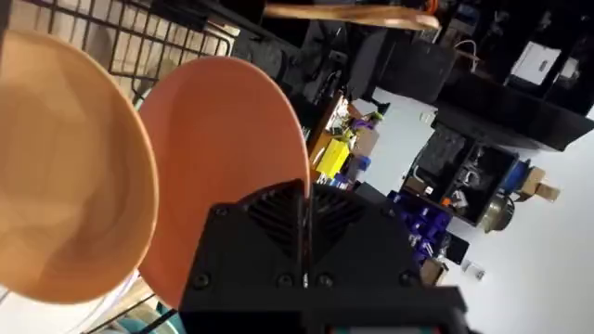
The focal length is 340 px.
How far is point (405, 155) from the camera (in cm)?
457.5
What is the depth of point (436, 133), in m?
4.523
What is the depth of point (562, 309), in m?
4.147
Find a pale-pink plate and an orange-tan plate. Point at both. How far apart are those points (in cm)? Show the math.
Pale-pink plate: at (232, 159), depth ~ 21.9 cm
Orange-tan plate: at (64, 176), depth ~ 23.7 cm
Gap in the image plane ~ 12.2 cm
Depth gap = 23.7 - 21.9 = 1.8 cm
Total distance = sqrt(gap in the image plane**2 + depth gap**2) = sqrt(12.2**2 + 1.8**2) = 12.3 cm
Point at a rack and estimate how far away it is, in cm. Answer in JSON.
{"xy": [139, 37], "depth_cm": 34.2}
